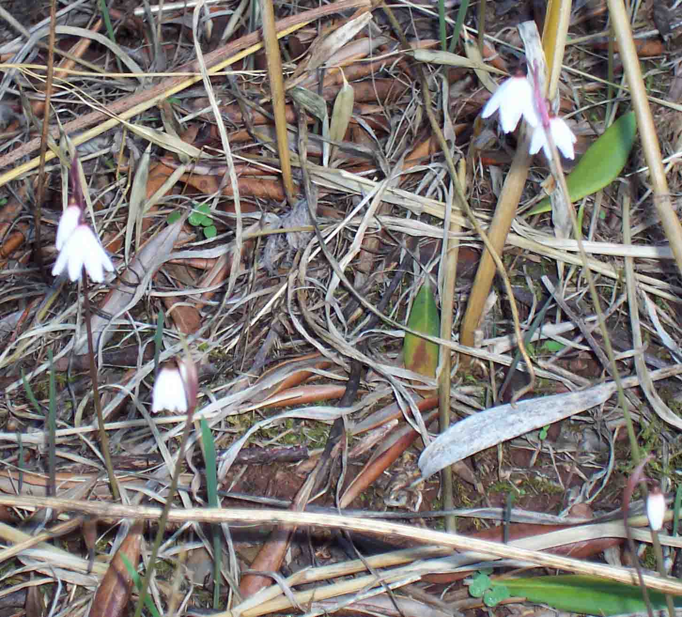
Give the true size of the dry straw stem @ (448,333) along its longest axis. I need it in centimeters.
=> 11.1 cm.
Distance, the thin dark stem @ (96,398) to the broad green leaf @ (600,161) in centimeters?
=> 13.5 cm.
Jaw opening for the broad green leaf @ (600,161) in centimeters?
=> 1.0 cm.
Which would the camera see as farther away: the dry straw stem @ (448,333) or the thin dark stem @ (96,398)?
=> The dry straw stem.
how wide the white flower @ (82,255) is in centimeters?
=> 1.3 cm.
